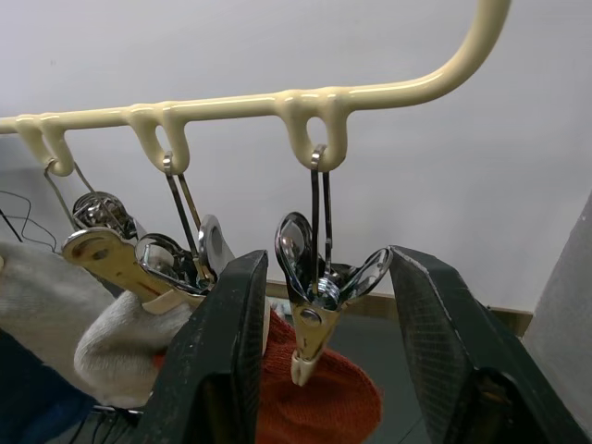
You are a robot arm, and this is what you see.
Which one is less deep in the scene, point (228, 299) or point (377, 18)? point (228, 299)
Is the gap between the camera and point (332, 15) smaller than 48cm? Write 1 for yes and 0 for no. 0
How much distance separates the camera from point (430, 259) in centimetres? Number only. 8.8
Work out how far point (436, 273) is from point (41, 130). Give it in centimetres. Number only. 15.4
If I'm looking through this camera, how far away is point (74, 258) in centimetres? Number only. 11.4
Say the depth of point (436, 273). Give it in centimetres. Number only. 7.9
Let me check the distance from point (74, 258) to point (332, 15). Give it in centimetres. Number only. 69.8
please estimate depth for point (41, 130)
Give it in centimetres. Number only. 14.1
